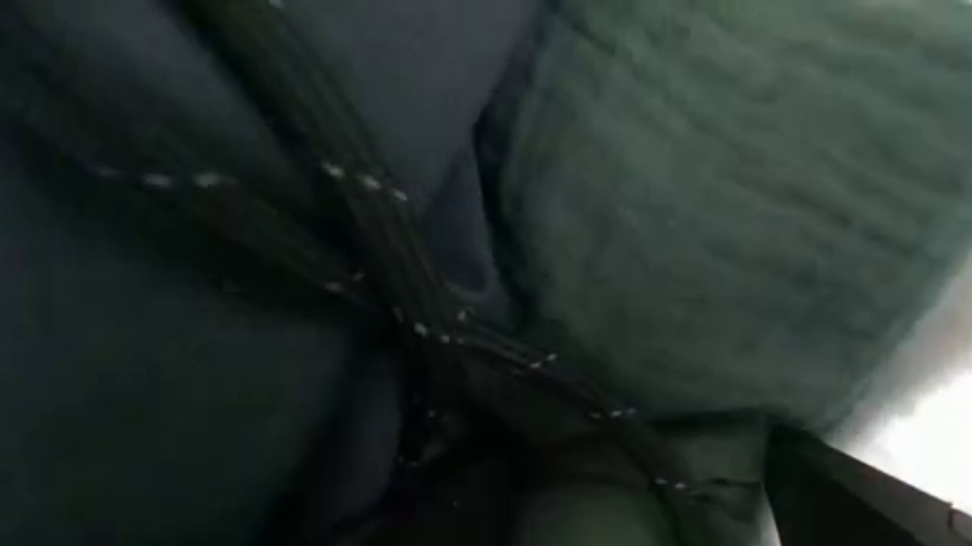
The dark garment at <177, 402> lies to the gripper's left.
The TCP must translate sideways to align with the green cloth at <771, 152>, by 1.5 centimetres to the right.
To line up on the dark garment at <177, 402>, the camera view shows the gripper should go up.
Along the camera's viewing axis, the green cloth at <771, 152> is 8.1 centimetres out.
